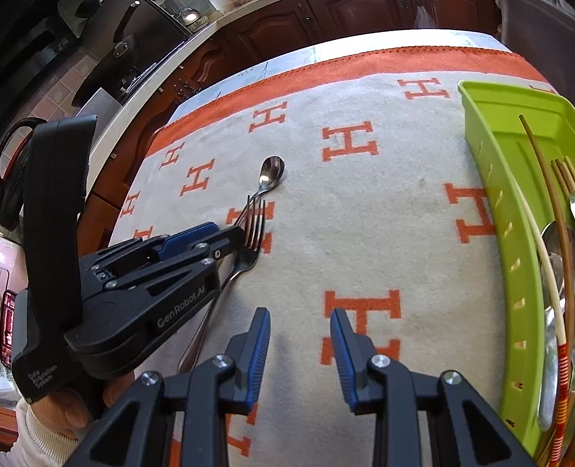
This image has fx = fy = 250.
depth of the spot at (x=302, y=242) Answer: The spot at (x=302, y=242) is at a depth of 168 millimetres.
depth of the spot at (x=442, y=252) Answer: The spot at (x=442, y=252) is at a depth of 123 millimetres.
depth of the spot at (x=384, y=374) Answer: The spot at (x=384, y=374) is at a depth of 67 millimetres.
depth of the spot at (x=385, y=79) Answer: The spot at (x=385, y=79) is at a depth of 213 millimetres.
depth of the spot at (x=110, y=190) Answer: The spot at (x=110, y=190) is at a depth of 406 millimetres.
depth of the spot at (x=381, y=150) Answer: The spot at (x=381, y=150) is at a depth of 175 millimetres.
